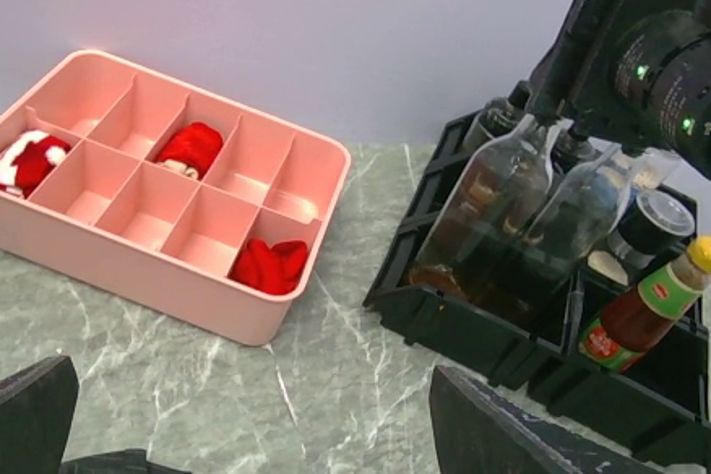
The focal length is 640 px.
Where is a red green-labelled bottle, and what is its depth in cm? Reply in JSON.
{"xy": [630, 325], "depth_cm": 54.3}
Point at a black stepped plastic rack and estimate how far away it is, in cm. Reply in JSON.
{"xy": [653, 406], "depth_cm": 54.5}
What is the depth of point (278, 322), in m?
0.545
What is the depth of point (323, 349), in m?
0.590
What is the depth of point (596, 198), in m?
0.501
